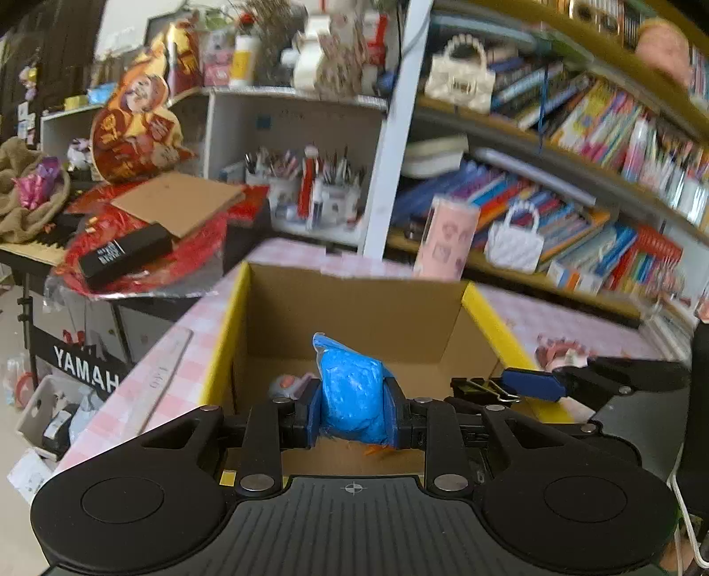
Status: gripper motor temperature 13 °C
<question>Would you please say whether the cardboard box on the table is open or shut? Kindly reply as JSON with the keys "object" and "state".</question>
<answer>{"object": "cardboard box", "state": "open"}</answer>
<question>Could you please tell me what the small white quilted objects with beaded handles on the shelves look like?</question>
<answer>Small white handbags</answer>
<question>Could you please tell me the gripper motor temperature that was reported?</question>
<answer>The reported gripper motor temperature is 13 °C.</answer>
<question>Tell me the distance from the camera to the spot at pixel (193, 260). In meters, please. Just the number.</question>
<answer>0.473</answer>
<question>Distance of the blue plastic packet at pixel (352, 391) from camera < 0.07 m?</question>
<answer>No</answer>
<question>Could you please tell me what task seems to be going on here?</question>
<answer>The gripper seems to be moving a blue plastic packet into or out of a cardboard box.</answer>
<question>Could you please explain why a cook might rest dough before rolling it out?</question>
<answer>Resting lets the gluten relax, so the dough rolls out more easily and springs back less.</answer>
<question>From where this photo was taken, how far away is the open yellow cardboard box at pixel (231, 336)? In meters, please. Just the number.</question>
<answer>0.231</answer>
